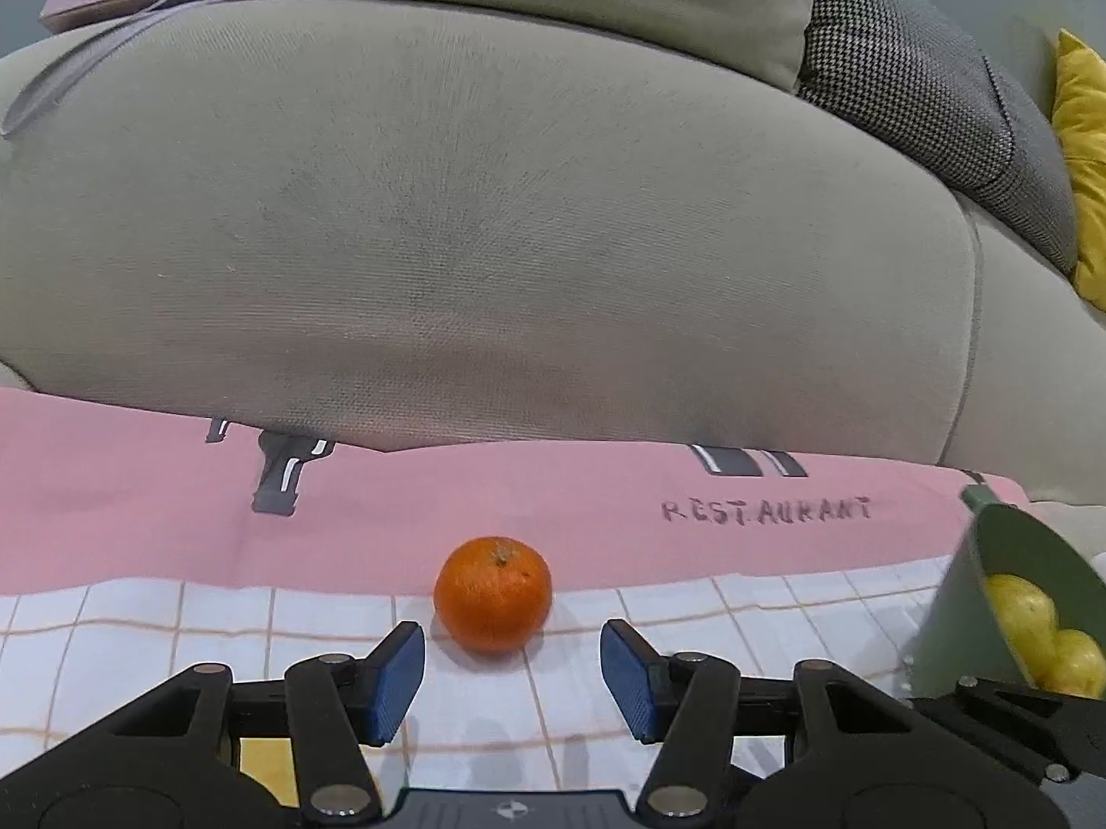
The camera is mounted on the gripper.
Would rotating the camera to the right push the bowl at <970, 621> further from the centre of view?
no

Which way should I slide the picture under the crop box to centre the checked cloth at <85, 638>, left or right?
right

